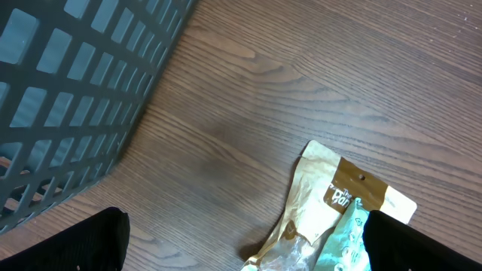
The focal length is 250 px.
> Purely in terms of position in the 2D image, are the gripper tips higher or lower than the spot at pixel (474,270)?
higher
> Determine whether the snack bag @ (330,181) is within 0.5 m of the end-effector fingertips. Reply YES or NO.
YES
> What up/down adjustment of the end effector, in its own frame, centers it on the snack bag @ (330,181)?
down: 0.103 m
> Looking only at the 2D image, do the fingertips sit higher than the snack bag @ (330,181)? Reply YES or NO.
NO
